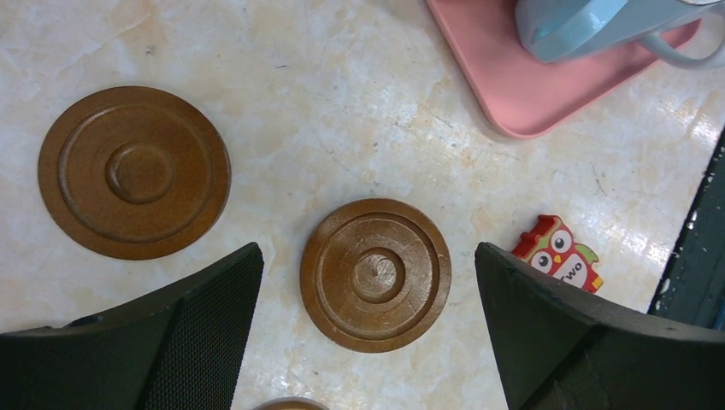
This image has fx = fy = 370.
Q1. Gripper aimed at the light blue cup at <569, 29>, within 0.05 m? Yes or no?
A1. No

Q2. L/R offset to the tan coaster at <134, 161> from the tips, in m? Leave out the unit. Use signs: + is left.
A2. 0.150

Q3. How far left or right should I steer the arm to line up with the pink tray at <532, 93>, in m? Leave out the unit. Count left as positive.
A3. -0.130

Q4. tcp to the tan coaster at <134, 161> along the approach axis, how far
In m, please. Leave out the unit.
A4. 0.090

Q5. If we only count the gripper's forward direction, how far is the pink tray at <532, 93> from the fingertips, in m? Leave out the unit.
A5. 0.175

